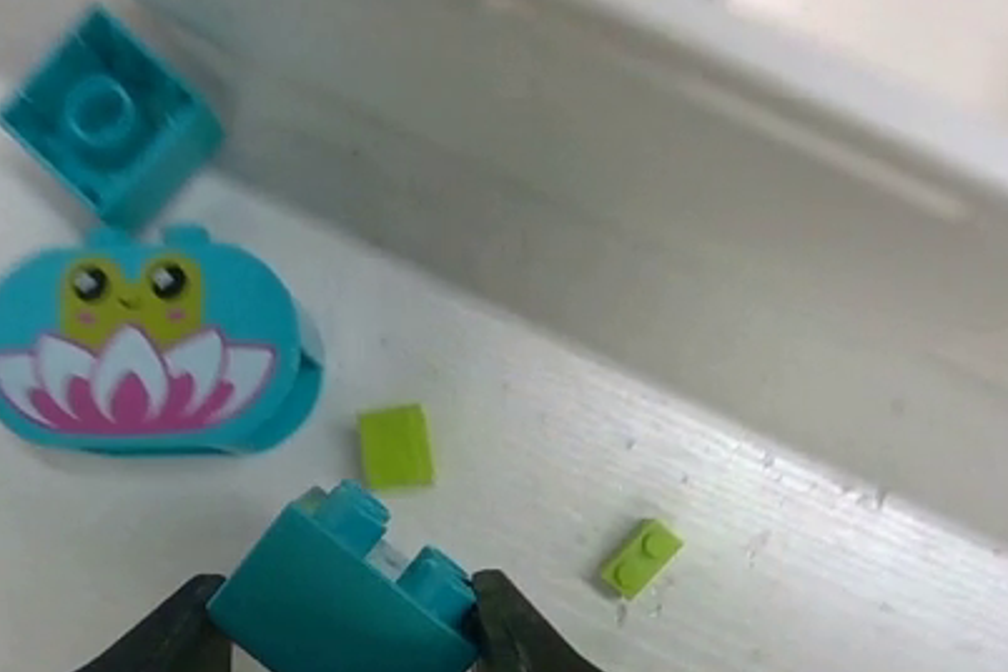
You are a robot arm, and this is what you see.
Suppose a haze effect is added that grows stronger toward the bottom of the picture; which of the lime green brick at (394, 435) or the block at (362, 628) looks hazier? the block
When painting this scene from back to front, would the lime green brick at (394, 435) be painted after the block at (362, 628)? no
